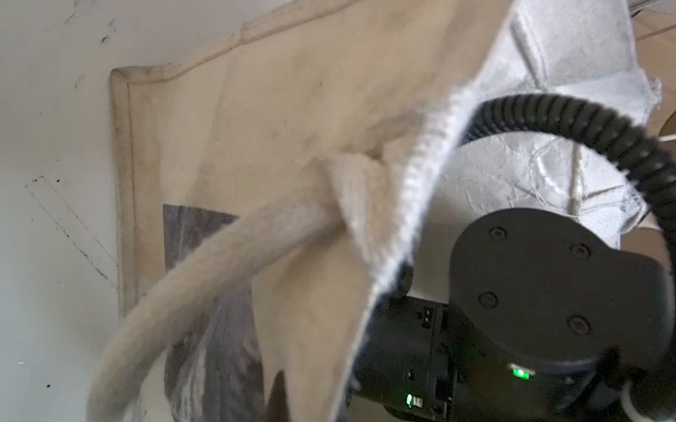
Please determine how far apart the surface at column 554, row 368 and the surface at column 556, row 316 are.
Around 1.5 centimeters, point to point.
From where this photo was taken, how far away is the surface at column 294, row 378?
Estimated at 8.0 centimeters.
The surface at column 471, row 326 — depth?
Roughly 14.5 centimeters from the viewpoint.
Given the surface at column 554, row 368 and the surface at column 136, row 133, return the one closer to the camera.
Looks like the surface at column 554, row 368.
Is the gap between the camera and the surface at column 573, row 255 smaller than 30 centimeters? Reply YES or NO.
YES
